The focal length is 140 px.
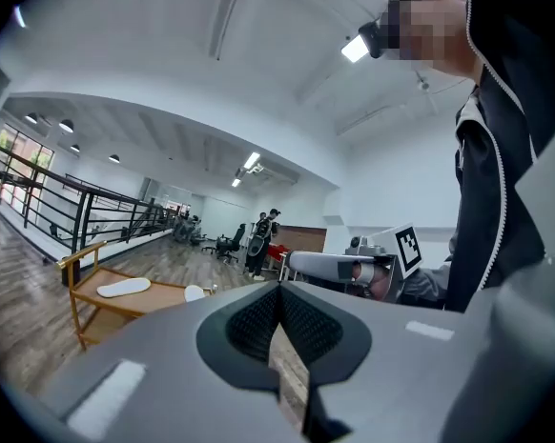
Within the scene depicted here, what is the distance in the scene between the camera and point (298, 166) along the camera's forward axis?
2014 mm

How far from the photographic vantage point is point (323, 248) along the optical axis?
2.630 m

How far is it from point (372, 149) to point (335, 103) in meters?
1.013

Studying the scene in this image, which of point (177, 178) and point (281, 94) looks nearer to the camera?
point (281, 94)

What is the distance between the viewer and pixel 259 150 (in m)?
1.797

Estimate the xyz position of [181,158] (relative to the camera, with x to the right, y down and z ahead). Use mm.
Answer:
(-4241, -2736, 5315)

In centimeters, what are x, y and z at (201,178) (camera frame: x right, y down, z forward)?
(-327.7, -182.8, 562.1)

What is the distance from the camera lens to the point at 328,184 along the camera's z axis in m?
2.342

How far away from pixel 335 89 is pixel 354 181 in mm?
1563

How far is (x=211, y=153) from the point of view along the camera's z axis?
4.640 m

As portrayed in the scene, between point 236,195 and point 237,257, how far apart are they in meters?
2.696

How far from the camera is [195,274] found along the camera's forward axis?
2390 mm

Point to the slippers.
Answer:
[124, 287]

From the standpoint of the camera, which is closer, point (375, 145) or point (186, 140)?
point (375, 145)

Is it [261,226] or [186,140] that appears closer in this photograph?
[261,226]

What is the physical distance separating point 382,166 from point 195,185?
6377 mm

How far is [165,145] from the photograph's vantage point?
176.56 inches

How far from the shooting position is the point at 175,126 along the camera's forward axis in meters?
3.340
